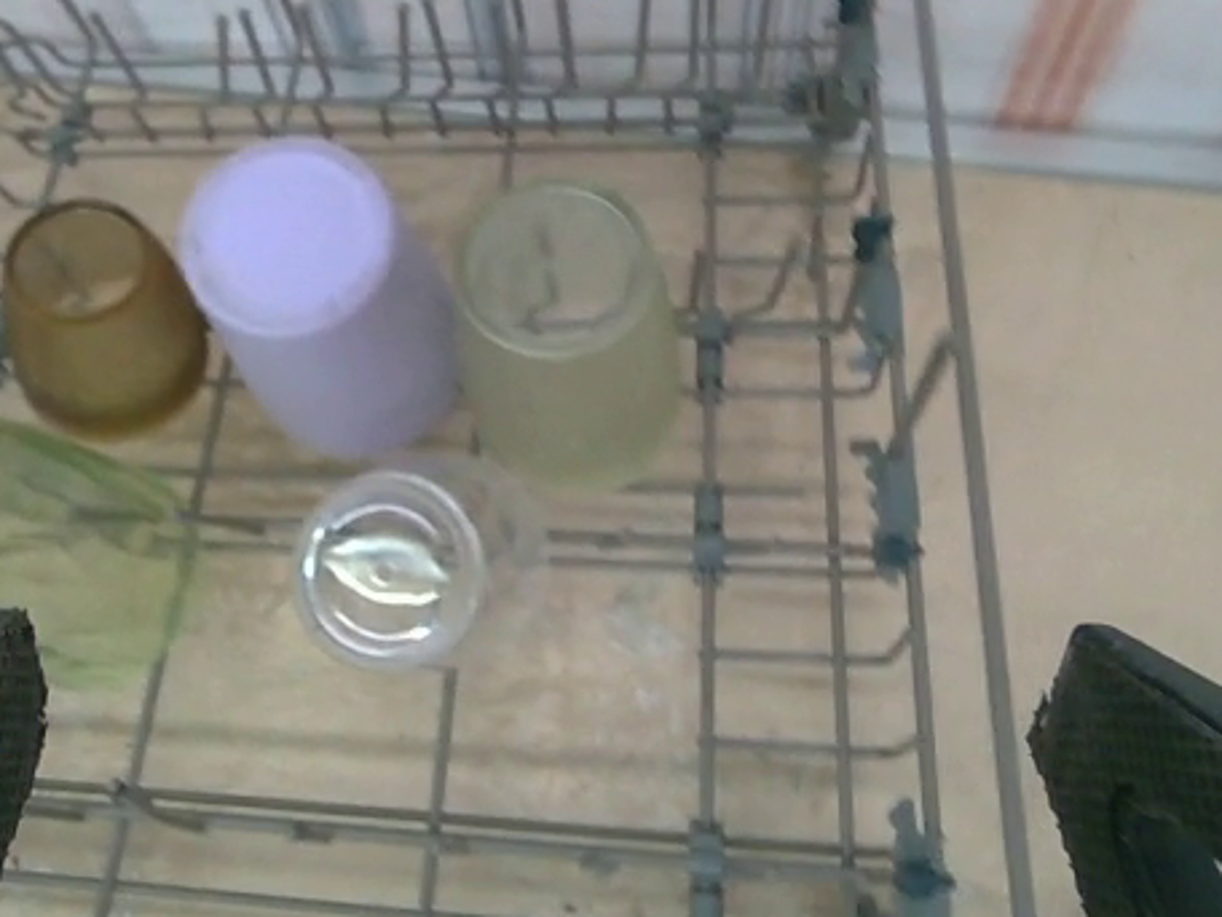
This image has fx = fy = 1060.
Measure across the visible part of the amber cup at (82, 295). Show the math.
Physical size ≈ 9.2 cm
Edge pixels: (39, 213), (152, 428)
Size in pixels = √((152 - 39)² + (428 - 213)²) = 243 px
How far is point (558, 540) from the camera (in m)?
0.42
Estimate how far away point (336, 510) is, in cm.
30.8
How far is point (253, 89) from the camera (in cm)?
55.9
